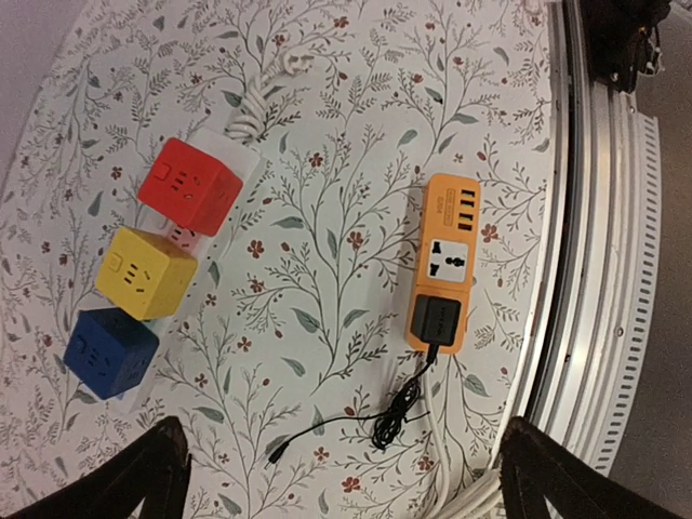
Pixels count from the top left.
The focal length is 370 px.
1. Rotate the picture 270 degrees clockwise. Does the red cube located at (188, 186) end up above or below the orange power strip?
Below
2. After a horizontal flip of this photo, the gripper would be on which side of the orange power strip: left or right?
Right
